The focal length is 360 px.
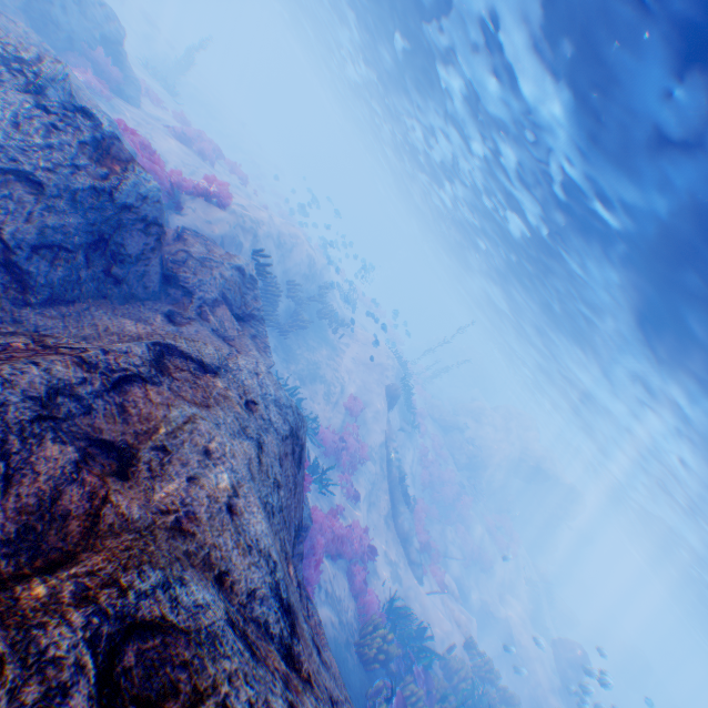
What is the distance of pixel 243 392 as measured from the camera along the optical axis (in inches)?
173

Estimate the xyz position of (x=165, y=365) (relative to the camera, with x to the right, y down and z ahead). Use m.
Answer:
(-2.00, 0.12, 3.77)

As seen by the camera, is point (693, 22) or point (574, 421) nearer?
point (693, 22)

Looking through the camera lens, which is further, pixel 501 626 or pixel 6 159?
pixel 501 626

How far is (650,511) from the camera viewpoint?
2826cm

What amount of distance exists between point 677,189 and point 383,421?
15577mm

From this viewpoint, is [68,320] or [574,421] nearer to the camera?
[68,320]

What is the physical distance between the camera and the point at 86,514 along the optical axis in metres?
2.21

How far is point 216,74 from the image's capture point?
2241 inches

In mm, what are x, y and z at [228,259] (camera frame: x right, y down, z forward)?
(-2646, -1996, 7465)

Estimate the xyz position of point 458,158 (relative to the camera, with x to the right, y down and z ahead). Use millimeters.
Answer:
(5851, -10923, 19793)

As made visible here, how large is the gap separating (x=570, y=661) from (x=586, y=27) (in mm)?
28766

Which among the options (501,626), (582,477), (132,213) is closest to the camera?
(132,213)

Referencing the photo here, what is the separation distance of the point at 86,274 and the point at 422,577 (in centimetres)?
1679

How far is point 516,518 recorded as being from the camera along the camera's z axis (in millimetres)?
39093

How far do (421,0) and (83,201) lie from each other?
15.4 metres

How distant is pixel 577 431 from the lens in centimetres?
3590

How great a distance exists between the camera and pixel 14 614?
1561mm

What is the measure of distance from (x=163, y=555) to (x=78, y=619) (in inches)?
21.5

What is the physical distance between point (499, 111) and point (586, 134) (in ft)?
14.8

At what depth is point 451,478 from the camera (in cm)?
2670

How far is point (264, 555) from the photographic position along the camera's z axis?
2.71 m

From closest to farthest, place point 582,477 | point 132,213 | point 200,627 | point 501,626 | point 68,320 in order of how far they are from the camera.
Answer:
1. point 200,627
2. point 68,320
3. point 132,213
4. point 501,626
5. point 582,477
